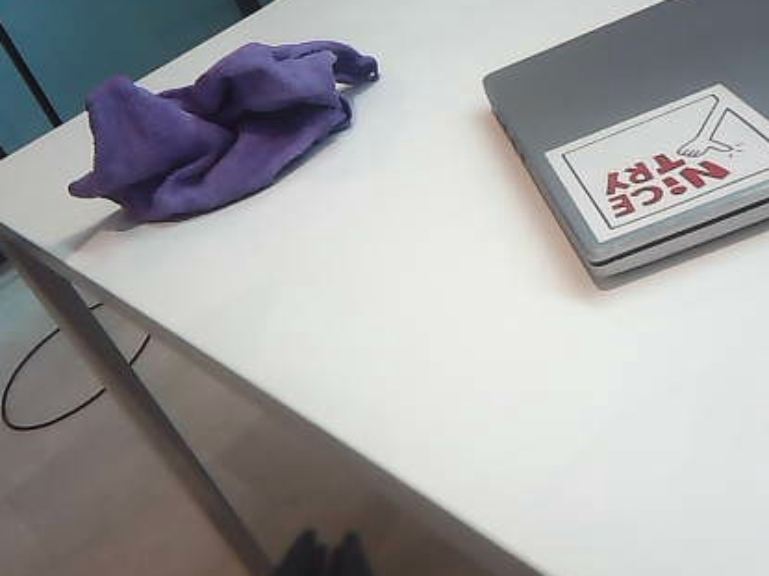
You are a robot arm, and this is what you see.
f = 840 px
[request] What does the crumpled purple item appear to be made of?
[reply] It appears to be made of soft fabric.
[request] How much reach is still needed along the approach axis to get level with the white-and-red sticker located at [679, 162], in m?
[reply] 0.280 m.
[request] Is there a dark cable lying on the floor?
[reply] Yes, a dark cable forms a loop on the floor.
[request] Does the white-and-red sticker located at [679, 162] sit on the left-hand side of the gripper in this picture? Return a boolean.
[reply] False
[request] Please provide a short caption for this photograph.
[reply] A crumpled purple cloth and a closed grey laptop bearing a sticker rest on a white table.
